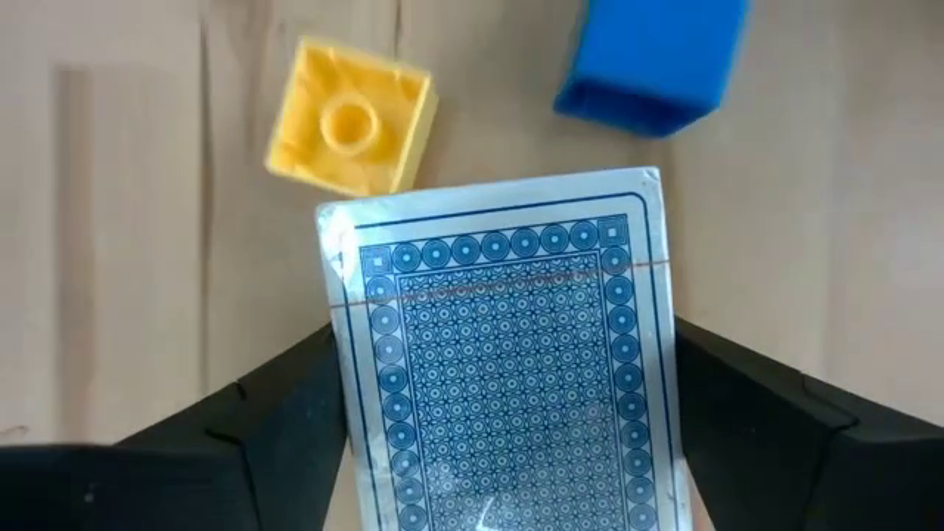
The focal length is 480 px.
Prompt: Compute the offset of the blue-backed picture card from the fingertips (where they meet when closed) in the camera frame, x right, y down, z forward, in millimetres.
Response: [-3, 2, -19]

